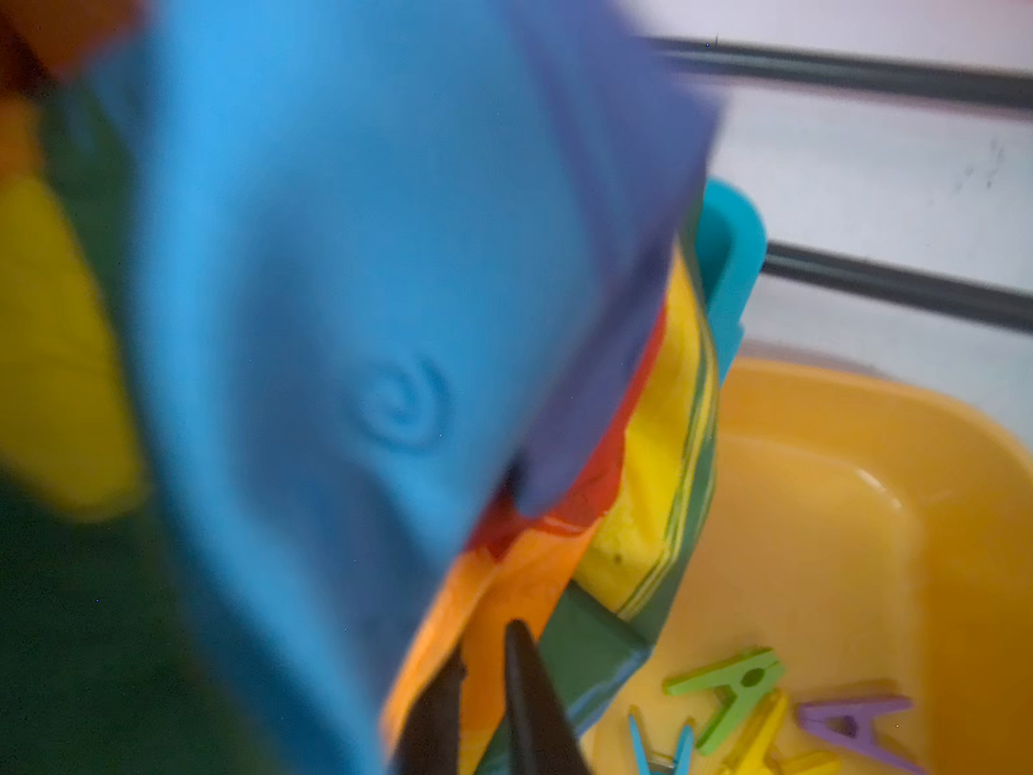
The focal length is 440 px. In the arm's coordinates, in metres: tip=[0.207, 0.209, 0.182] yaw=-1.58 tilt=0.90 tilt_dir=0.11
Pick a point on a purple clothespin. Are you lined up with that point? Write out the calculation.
Purple clothespin: pixel (838, 721)
Where the gripper would land if lowered straight down: (483, 647)
Offset right in the image ≈ 0.148 m
Offset up in the image ≈ -0.036 m
Image right, in the arm's axes = (cos(yaw), sin(yaw)) = (cos(-1.58), sin(-1.58)) = (-0.009, -1.000)
Image up, in the arm's axes = (-sin(yaw), cos(yaw)) = (1.000, -0.009)
Move = offset right × image right + offset up × image up = 0.148 × (-0.009, -1.000) + (-0.036) × (1.000, -0.009) = (-0.037, -0.148) m
Target = tip + move = (0.207, 0.209) + (-0.037, -0.148) = (0.170, 0.061) m
Distance to move = √((-0.037)² + (-0.148)²) = 0.153 m
Lined up (within 0.02 m)? 0.153 ≥ 0.02, so no
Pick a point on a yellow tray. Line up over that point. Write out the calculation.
Yellow tray: pixel (886, 556)
Where the gripper would land if lowered straight down: (483, 647)
Offset right in the image ≈ 0.190 m
Offset up in the image ≈ 0.034 m
Image right, in the arm's axes = (cos(yaw), sin(yaw)) = (cos(-1.58), sin(-1.58)) = (-0.009, -1.000)
Image up, in the arm's axes = (-sin(yaw), cos(yaw)) = (1.000, -0.009)
Move = offset right × image right + offset up × image up = 0.190 × (-0.009, -1.000) + 0.034 × (1.000, -0.009) = (0.032, -0.190) m
Target = tip + move = (0.207, 0.209) + (0.032, -0.190) = (0.239, 0.019) m
Distance to move = √(0.032² + (-0.190)²) = 0.193 m
Lined up already (within 0.02 m)? 0.193 ≥ 0.02, so no
